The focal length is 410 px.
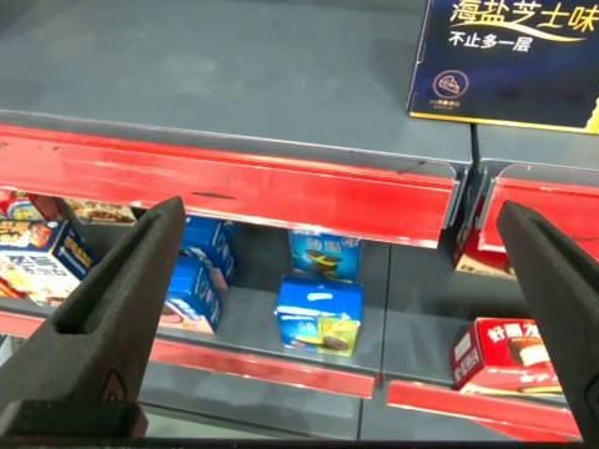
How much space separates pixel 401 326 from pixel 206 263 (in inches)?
11.28

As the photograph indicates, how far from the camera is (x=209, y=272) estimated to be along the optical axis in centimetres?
55.0

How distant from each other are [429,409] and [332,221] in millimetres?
453

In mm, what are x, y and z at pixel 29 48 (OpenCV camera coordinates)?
(-181, -119, 278)

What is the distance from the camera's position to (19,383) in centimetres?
6.9

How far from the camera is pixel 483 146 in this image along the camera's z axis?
0.673ft

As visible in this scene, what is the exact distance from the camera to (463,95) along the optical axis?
20.3cm

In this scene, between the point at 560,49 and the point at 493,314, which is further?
the point at 493,314

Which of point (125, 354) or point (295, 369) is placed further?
point (295, 369)

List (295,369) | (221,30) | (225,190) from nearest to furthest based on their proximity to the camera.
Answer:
(225,190) → (221,30) → (295,369)

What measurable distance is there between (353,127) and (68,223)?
1.513 feet

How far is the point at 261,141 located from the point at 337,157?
0.04m

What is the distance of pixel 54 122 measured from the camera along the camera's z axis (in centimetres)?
23.7

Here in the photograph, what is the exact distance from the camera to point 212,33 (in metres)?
0.28

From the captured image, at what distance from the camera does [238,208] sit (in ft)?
0.77

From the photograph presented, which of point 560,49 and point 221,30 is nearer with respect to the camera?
point 560,49

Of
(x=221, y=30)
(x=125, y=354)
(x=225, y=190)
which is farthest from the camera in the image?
(x=221, y=30)

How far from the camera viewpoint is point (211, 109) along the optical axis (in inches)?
9.19

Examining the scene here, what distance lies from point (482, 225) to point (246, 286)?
459 millimetres

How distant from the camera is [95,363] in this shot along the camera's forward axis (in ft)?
0.24

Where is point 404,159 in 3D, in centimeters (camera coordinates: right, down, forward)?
(5.3, -3.3, 20.4)

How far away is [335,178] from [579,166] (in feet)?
0.39

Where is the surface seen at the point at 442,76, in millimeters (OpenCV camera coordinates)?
(70, -73, 197)
